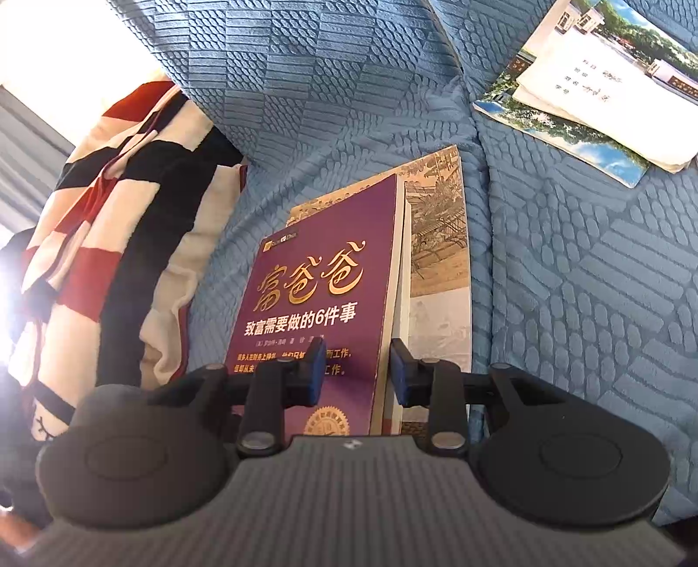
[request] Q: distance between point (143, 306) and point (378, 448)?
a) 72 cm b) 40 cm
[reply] b)
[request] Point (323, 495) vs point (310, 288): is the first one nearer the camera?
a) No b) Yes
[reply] b)
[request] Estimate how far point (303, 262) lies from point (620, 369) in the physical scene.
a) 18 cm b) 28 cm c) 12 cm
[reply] a)
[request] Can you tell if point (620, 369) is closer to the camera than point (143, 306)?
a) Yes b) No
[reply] a)
